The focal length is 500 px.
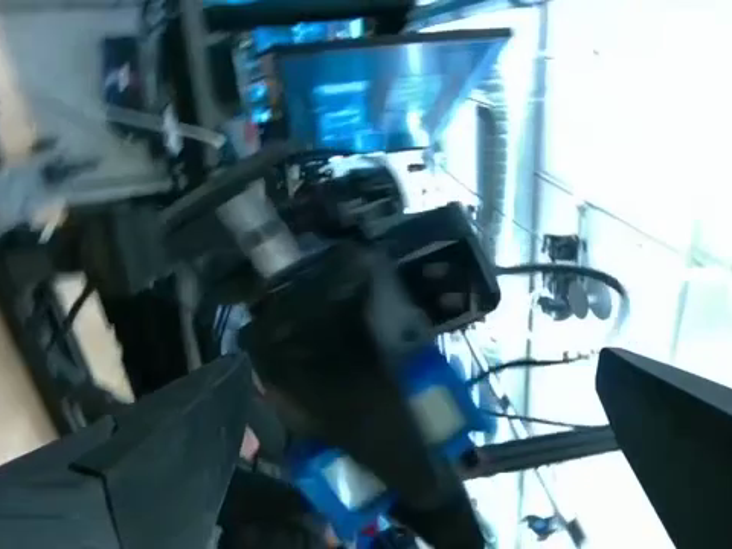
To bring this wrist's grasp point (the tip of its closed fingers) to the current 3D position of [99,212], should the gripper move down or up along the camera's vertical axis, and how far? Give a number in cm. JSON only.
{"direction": "up", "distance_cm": 7.8}

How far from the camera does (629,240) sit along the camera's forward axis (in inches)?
133.31

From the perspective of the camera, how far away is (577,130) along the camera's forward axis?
3787mm

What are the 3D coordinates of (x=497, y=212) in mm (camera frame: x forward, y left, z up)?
(4619, -1239, 579)

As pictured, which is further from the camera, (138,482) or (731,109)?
(731,109)

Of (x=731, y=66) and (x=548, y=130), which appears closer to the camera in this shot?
(x=731, y=66)

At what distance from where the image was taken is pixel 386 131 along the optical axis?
4.332ft

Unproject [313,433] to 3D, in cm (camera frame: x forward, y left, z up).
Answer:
(16.2, 1.7, -5.2)

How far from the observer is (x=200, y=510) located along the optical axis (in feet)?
0.271

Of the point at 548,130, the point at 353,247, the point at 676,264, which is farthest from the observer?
the point at 548,130

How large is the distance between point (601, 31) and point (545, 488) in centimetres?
326.4

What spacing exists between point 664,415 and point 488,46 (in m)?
0.927

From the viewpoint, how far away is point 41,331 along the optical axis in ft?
1.675

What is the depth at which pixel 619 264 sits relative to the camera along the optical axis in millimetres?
3511

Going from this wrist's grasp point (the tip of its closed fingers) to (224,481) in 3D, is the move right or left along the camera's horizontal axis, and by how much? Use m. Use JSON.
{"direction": "left", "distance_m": 0.039}

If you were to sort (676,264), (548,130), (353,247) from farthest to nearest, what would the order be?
(548,130) > (676,264) > (353,247)

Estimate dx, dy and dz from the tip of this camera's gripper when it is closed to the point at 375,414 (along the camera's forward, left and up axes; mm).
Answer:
(42, 10, -22)

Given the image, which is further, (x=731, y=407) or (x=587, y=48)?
(x=587, y=48)

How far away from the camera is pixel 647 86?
3035mm

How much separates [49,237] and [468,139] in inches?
174.35

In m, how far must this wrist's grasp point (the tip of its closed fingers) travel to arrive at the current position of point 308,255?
0.089

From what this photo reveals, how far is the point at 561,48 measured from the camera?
3.863 metres

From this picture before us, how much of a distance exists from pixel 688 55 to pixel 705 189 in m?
0.756

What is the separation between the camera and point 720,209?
2.631m

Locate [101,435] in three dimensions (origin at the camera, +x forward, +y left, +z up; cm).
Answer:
(6.9, 3.7, -2.2)

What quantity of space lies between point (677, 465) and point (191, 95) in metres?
0.928

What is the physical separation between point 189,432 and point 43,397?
563mm
